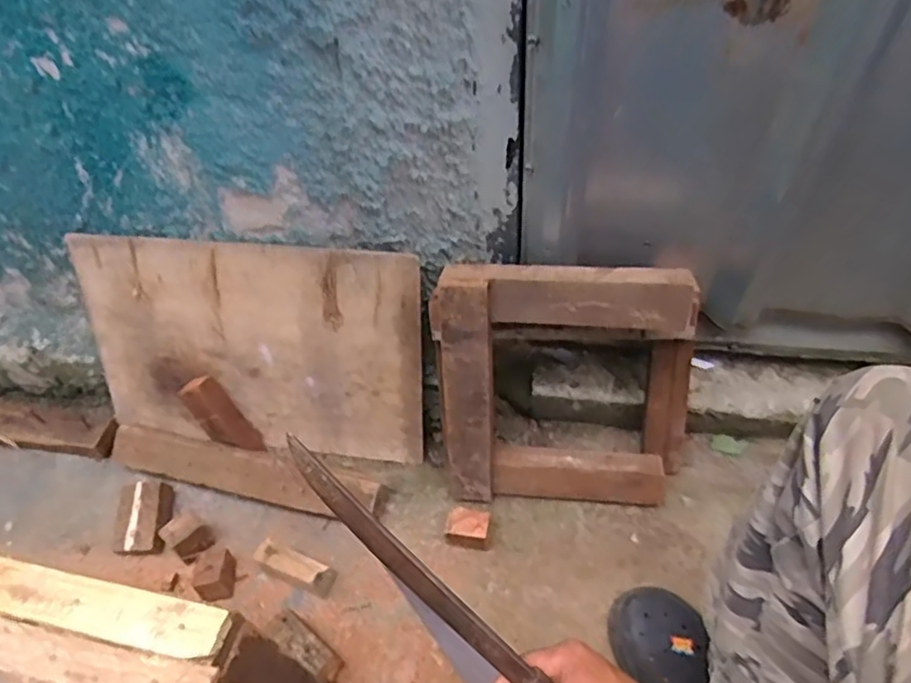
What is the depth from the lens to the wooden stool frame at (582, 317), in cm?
85.6
